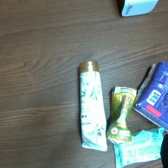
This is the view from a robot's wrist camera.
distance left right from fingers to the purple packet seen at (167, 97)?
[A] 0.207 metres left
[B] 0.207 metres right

B

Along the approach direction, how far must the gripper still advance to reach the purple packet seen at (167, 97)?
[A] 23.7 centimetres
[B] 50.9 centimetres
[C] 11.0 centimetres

A

